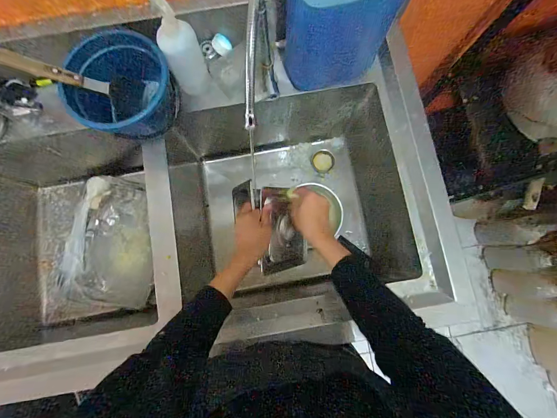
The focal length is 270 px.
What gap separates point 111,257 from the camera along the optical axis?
85.3 cm

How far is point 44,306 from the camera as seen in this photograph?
31.49 inches

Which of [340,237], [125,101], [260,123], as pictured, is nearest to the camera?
[125,101]

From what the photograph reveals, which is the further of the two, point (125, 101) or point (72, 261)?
point (72, 261)

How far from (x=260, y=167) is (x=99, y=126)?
47.5cm

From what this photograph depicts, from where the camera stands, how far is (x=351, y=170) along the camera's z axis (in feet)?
2.901

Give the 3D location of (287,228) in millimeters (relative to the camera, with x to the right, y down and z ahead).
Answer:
(19, 41, 564)

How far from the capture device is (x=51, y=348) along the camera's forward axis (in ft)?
1.902

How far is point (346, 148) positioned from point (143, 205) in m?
0.694

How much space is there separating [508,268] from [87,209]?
1.731 metres

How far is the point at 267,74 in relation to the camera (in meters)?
0.577

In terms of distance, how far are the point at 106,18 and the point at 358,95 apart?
0.583 m

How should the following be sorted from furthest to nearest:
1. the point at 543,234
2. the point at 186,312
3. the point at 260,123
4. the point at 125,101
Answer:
the point at 543,234, the point at 260,123, the point at 125,101, the point at 186,312

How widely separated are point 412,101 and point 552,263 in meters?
1.008

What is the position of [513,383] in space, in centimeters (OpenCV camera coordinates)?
(107.1, 79.4, 123.4)

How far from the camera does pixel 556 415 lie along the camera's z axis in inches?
45.50

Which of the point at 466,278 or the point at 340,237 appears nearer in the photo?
the point at 340,237

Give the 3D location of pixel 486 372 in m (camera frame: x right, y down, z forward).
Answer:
(1.018, 0.799, 1.324)

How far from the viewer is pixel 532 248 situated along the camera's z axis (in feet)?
3.693

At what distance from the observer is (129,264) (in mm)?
864

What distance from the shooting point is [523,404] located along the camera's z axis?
121.2 cm

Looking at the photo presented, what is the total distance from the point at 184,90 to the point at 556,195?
1.317 metres
